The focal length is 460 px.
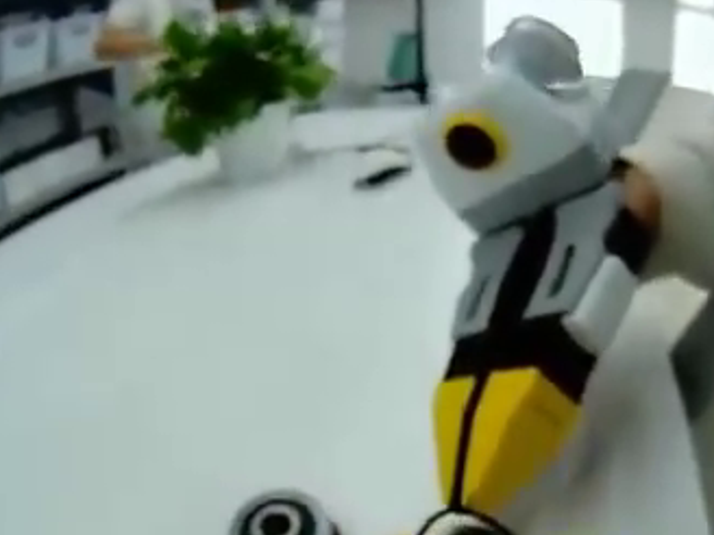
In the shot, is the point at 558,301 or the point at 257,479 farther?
the point at 257,479

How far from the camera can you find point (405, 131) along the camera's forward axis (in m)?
1.115

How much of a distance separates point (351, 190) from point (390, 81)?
5.102ft

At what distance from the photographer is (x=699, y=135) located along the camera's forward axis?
192mm

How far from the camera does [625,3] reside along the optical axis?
12.222ft

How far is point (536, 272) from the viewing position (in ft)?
0.596

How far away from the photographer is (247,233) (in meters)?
0.524

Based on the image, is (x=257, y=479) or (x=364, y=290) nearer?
(x=257, y=479)

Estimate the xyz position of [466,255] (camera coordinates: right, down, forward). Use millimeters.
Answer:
(95, -11, 393)

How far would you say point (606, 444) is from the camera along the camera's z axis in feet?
0.596

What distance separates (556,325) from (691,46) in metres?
5.337

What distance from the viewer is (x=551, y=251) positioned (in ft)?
0.544

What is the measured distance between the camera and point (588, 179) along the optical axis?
16.7cm

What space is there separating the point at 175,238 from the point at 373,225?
257 mm

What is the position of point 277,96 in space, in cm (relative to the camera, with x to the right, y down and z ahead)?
(-14.6, -28.9, 74.8)

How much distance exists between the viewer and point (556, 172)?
16.9cm

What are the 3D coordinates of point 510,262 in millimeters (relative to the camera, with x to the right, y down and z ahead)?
(64, -3, 187)

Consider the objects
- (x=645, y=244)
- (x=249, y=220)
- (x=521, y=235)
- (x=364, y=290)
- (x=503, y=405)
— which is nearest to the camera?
(x=503, y=405)

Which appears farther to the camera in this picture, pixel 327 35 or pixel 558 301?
pixel 327 35

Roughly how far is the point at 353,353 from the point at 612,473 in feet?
0.542

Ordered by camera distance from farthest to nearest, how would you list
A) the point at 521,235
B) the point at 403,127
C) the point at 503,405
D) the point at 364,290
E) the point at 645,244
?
the point at 403,127
the point at 364,290
the point at 521,235
the point at 645,244
the point at 503,405

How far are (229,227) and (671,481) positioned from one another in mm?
524

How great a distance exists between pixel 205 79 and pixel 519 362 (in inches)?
28.25
